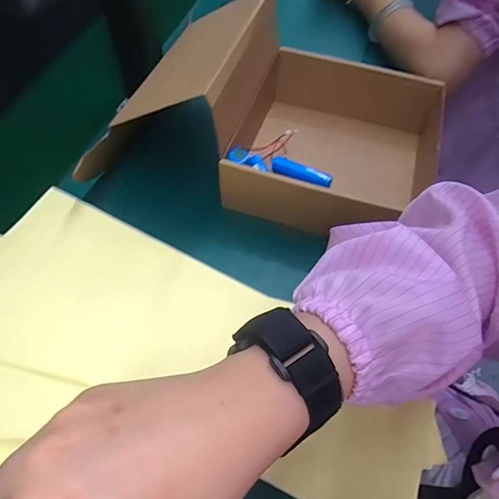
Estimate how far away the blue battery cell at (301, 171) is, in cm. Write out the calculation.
Endpoints: (271, 162), (332, 180)
Actual size ~ 6.9 cm
Size in pixels = sqrt((332 - 271)**2 + (180 - 162)**2) = 64 px
Focal length ~ 410 px
Depth = focal length * actual size / size in pixels = 410 * 6.9 / 64 = 44.2 cm
